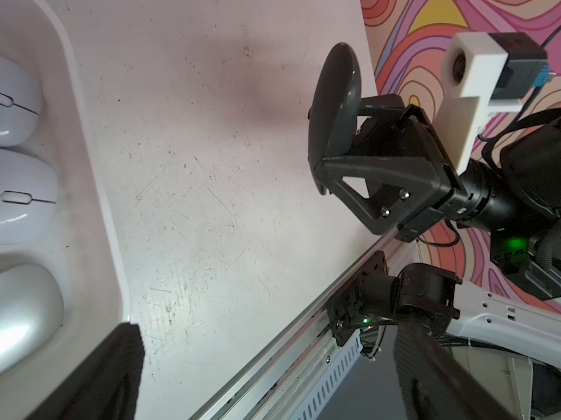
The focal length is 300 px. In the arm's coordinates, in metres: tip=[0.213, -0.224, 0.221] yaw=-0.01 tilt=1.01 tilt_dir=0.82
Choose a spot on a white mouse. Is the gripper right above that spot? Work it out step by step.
White mouse: at (10, 89)
Going straight down, the gripper lands at: (104, 288)
Error right in the picture ≈ -0.062 m
Error up in the picture ≈ 0.120 m
Picture right, in the arm's axes = (cos(yaw), sin(yaw)) = (cos(-0.01), sin(-0.01)) = (1.000, -0.010)
Picture up, in the arm's axes = (-sin(yaw), cos(yaw)) = (0.010, 1.000)
Move = error right × picture right + error up × picture up = -0.062 × (1.000, -0.010) + 0.120 × (0.010, 1.000) = (-0.061, 0.121) m
Goal = tip + move = (0.213, -0.224) + (-0.061, 0.121) = (0.152, -0.103) m
Length of the move = √((-0.061)² + 0.121²) = 0.136 m
Lined up (within 0.02 m)? 0.136 ≥ 0.02, so no
